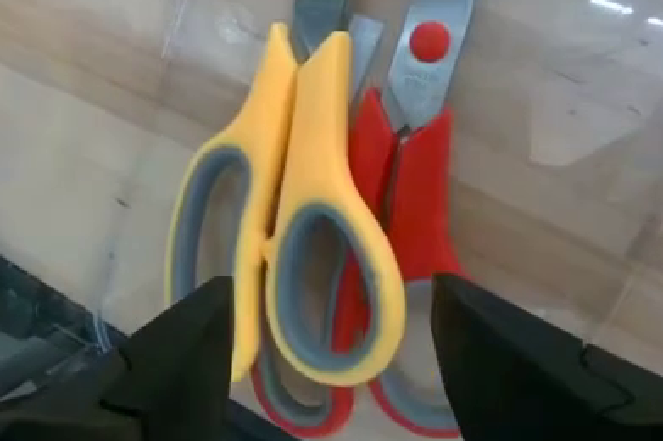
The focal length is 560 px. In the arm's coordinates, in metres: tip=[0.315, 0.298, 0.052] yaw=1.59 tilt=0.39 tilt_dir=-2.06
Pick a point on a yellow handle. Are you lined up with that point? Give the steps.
Yellow handle: at (319, 190)
Where the gripper would land: (370, 273)
Error right in the picture ≈ -0.015 m
Error up in the picture ≈ 0.018 m
Picture right, in the arm's axes = (cos(yaw), sin(yaw)) = (cos(1.59), sin(1.59)) = (-0.019, 1.000)
Picture up, in the arm's axes = (-sin(yaw), cos(yaw)) = (-1.000, -0.019)
Move = error right × picture right + error up × picture up = -0.015 × (-0.019, 1.000) + 0.018 × (-1.000, -0.019) = (-0.018, -0.015) m
Goal = tip + move = (0.315, 0.298) + (-0.018, -0.015) = (0.297, 0.283) m
Distance to move = √((-0.018)² + (-0.015)²) = 0.023 m
Lined up (within 0.02 m)? 0.023 ≥ 0.02, so no
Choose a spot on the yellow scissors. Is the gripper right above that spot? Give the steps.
Yellow scissors: at (282, 139)
Where the gripper would land: (370, 273)
Error right in the picture ≈ -0.028 m
Error up in the picture ≈ 0.030 m
Picture right, in the arm's axes = (cos(yaw), sin(yaw)) = (cos(1.59), sin(1.59)) = (-0.019, 1.000)
Picture up, in the arm's axes = (-sin(yaw), cos(yaw)) = (-1.000, -0.019)
Move = error right × picture right + error up × picture up = -0.028 × (-0.019, 1.000) + 0.030 × (-1.000, -0.019) = (-0.029, -0.029) m
Goal = tip + move = (0.315, 0.298) + (-0.029, -0.029) = (0.286, 0.269) m
Distance to move = √((-0.029)² + (-0.029)²) = 0.041 m
Lined up (within 0.02 m)? 0.041 ≥ 0.02, so no
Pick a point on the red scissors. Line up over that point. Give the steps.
Red scissors: at (399, 139)
Where the gripper would land: (370, 273)
Error right in the picture ≈ 0.003 m
Error up in the picture ≈ 0.030 m
Picture right, in the arm's axes = (cos(yaw), sin(yaw)) = (cos(1.59), sin(1.59)) = (-0.019, 1.000)
Picture up, in the arm's axes = (-sin(yaw), cos(yaw)) = (-1.000, -0.019)
Move = error right × picture right + error up × picture up = 0.003 × (-0.019, 1.000) + 0.030 × (-1.000, -0.019) = (-0.030, 0.002) m
Goal = tip + move = (0.315, 0.298) + (-0.030, 0.002) = (0.285, 0.300) m
Distance to move = √((-0.030)² + 0.002²) = 0.030 m
Lined up already (within 0.02 m)? 0.030 ≥ 0.02, so no
